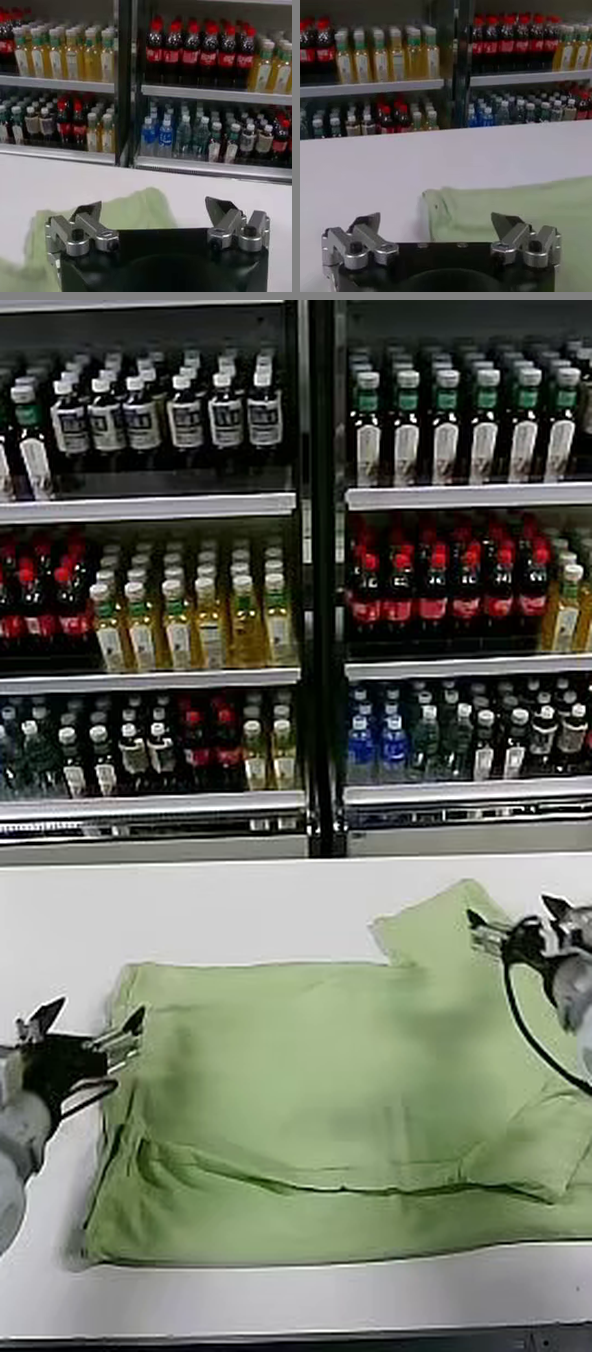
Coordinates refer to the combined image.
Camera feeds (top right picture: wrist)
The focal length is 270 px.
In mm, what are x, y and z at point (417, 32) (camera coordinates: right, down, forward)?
(-115, -458, 1099)

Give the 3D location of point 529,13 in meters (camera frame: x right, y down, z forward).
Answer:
(0.390, -0.628, 1.339)

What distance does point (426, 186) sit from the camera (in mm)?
339

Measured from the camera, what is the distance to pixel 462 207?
11.84 inches

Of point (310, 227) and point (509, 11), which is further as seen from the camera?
point (509, 11)

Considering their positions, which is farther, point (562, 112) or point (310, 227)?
point (562, 112)

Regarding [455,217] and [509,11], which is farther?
[509,11]

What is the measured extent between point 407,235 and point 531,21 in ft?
4.023

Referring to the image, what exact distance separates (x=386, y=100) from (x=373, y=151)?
3.033 ft

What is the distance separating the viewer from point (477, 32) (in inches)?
45.20

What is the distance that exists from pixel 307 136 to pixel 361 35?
0.476 metres

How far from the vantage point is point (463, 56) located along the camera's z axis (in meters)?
1.062

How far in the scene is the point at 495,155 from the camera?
42.2cm

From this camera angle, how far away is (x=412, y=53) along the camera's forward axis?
44.09 inches

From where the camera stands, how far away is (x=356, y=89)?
107.3cm

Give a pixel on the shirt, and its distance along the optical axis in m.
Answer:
[552,214], 0.305 m

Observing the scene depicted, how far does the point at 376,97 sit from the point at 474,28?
0.545 meters

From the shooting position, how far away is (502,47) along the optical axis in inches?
47.32
